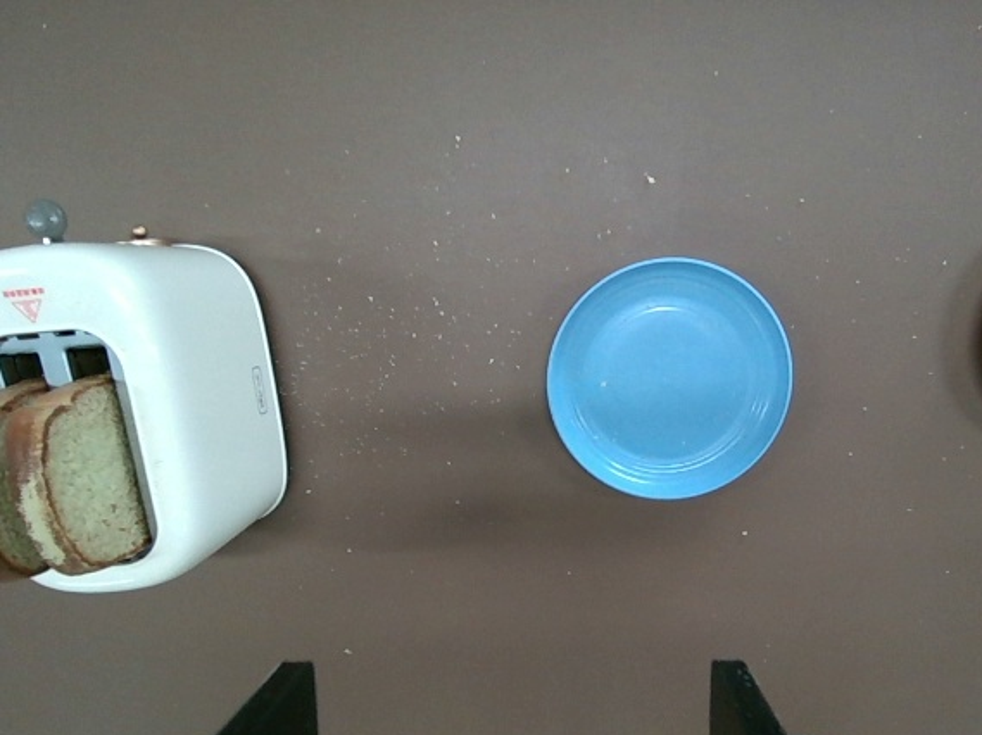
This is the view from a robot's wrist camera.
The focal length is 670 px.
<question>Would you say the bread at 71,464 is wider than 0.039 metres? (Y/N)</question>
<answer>Y</answer>
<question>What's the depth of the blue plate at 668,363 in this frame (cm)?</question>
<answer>55 centimetres</answer>
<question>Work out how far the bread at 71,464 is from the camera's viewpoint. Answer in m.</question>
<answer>0.37 metres</answer>
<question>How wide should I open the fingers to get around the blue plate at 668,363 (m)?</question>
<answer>0.20 metres</answer>
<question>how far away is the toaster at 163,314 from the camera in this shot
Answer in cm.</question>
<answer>41 centimetres</answer>
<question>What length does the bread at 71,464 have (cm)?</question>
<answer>10 centimetres</answer>
